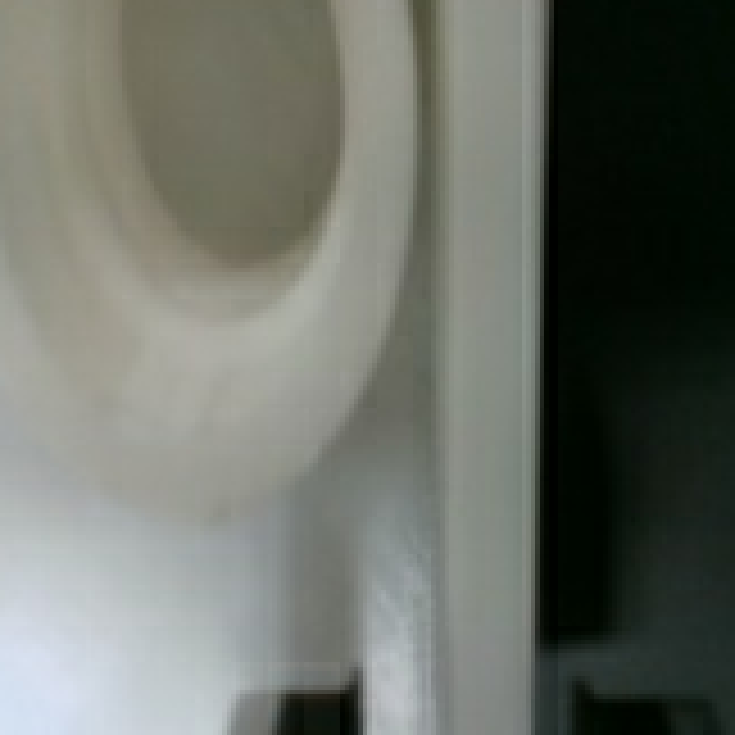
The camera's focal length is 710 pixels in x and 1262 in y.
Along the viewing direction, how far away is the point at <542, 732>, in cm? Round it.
10
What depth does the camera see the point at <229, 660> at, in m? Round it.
0.10
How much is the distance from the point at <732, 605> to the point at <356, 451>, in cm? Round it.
5
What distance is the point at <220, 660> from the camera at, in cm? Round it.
10
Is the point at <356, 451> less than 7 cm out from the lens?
No
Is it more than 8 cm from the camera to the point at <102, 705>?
Yes
